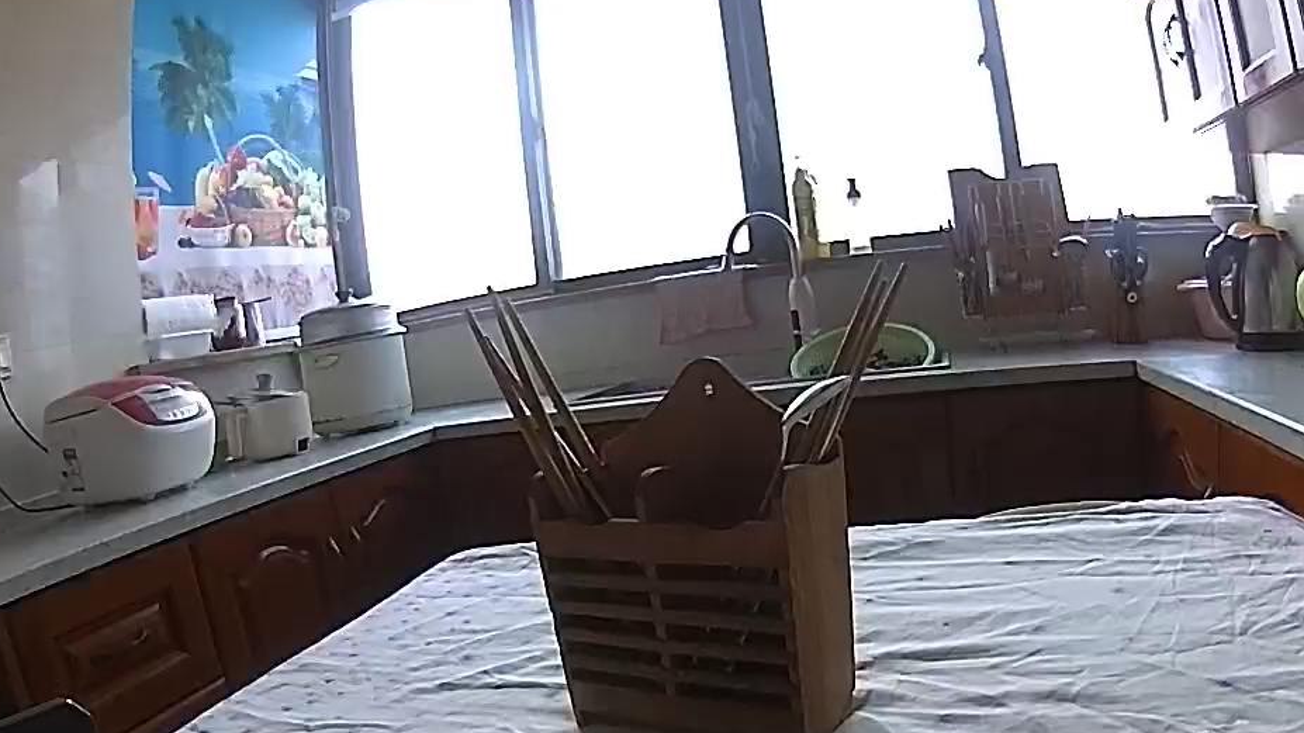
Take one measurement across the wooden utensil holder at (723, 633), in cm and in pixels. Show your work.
True span ≈ 15.4 cm
Edge pixels: (557, 634), (851, 603)
Span in pixels = √((851 - 557)² + (634 - 603)²) = 296 px
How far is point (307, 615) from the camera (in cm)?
136.8
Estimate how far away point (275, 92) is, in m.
2.121
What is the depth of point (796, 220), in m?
2.051
